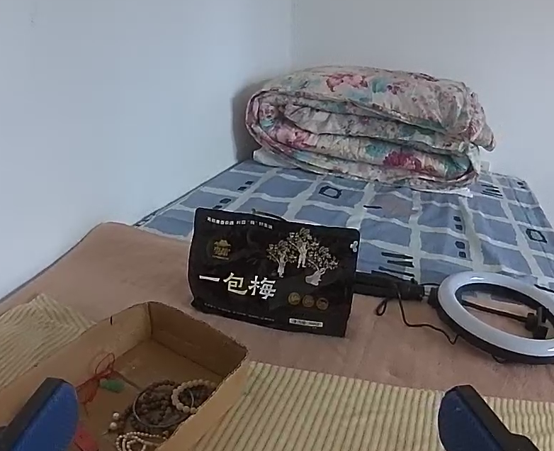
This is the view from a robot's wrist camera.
<question>Locate the shallow cardboard tray with one point.</question>
<answer><181, 433></answer>
<question>How far from the camera would you say the black snack bag is, in centimeters?</question>
<answer>60.1 centimeters or so.</answer>
<question>In this picture, how far from the camera is point <83, 175>, in centimeters?</question>
<answer>Roughly 77.5 centimeters from the viewpoint.</answer>
<question>Which is the more distant of point <486, 145> and the green pendant?</question>
<answer>Point <486, 145> lies farther out.</answer>
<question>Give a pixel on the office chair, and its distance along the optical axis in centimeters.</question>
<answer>This photo doesn't show any office chair.</answer>
<question>Find the depth of point <188, 20>. [centimeters]</question>
<answer>Point <188, 20> sits about 99.2 centimeters away.</answer>
